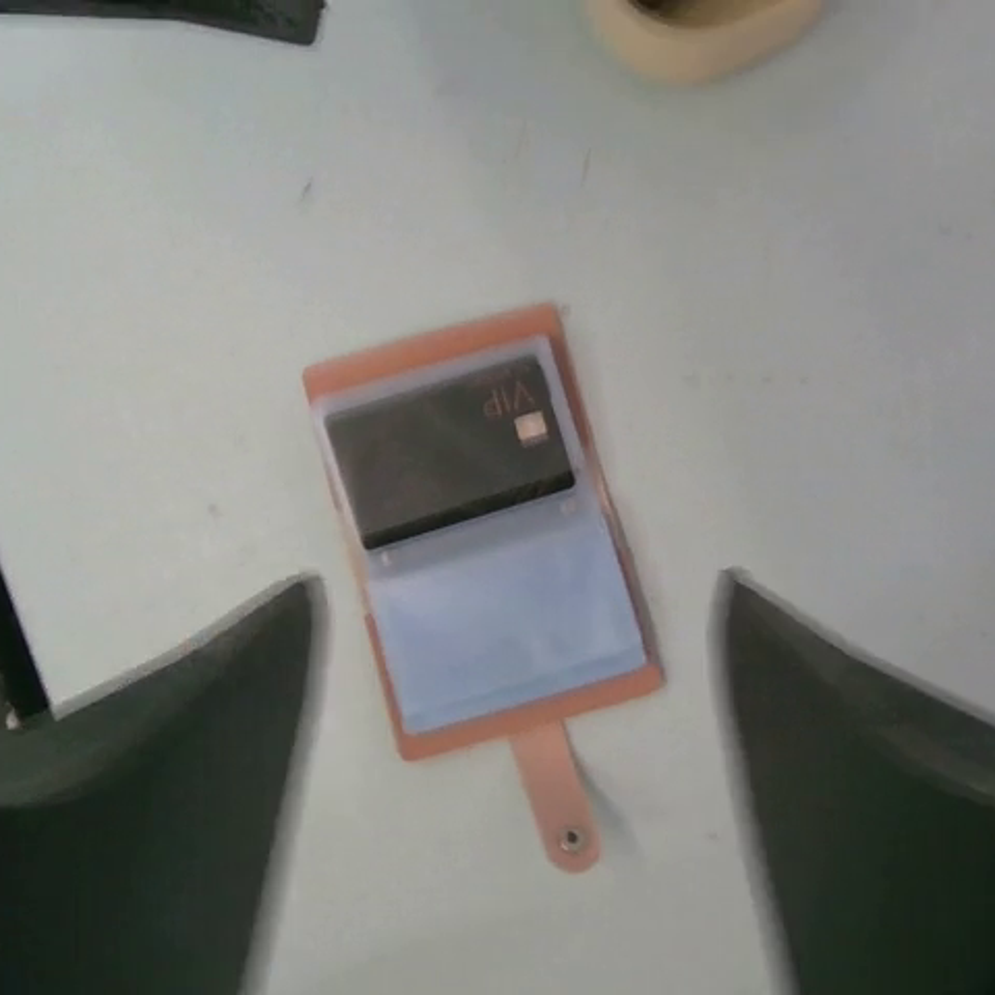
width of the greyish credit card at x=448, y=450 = 53 millimeters.
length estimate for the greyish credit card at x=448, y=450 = 85 millimeters.
